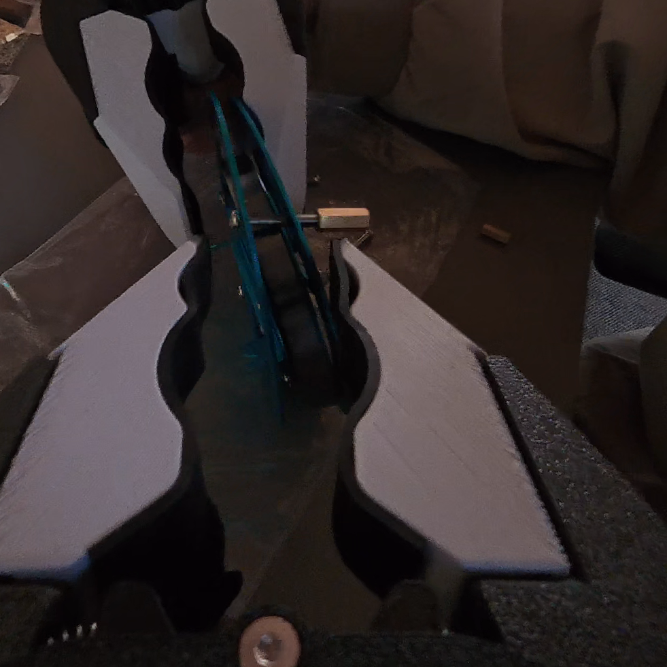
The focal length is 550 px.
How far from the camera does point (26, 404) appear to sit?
0.08 meters

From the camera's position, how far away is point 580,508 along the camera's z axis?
0.07m

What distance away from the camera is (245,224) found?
140 mm

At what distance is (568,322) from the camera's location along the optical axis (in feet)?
0.93

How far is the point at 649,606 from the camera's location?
65 millimetres

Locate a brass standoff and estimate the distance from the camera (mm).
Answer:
[343, 216], 155 mm

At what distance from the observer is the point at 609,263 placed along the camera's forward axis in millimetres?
448

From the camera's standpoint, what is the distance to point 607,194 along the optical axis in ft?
1.17

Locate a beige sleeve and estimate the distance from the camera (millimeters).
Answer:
(615, 32), 293 millimeters

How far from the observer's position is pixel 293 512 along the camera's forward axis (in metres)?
0.21

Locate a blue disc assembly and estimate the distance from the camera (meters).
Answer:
(257, 283), 0.150 meters
